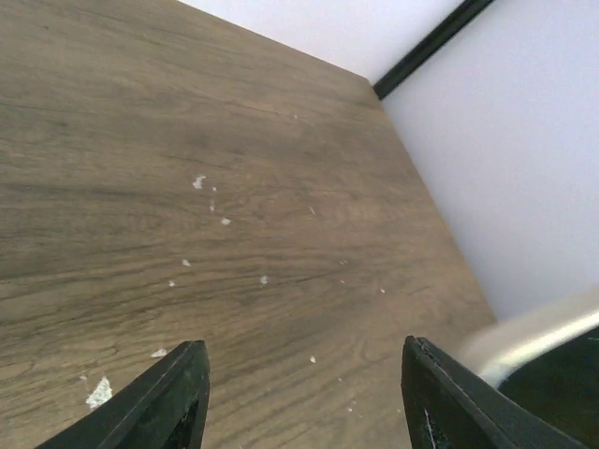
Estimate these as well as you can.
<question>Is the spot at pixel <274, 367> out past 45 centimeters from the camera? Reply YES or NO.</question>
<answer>NO.</answer>
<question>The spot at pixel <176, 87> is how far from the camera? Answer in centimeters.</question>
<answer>About 39.5 centimeters.</answer>
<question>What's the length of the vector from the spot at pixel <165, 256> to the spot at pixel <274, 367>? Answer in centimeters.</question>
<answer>About 12.9 centimeters.</answer>
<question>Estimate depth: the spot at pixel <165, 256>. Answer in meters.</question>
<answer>About 0.292 meters.</answer>
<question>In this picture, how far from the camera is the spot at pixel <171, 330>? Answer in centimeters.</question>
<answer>About 26.8 centimeters.</answer>
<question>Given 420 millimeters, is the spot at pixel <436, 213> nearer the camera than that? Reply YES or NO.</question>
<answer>NO.</answer>
